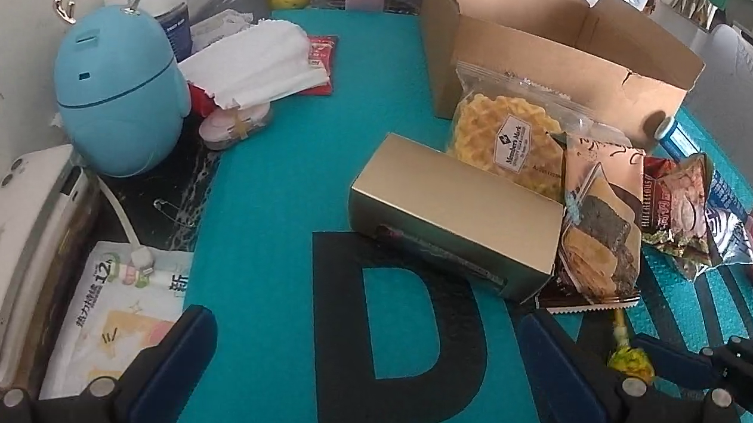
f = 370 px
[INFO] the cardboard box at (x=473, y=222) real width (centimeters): 5.0
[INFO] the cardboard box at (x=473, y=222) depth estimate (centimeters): 15.7
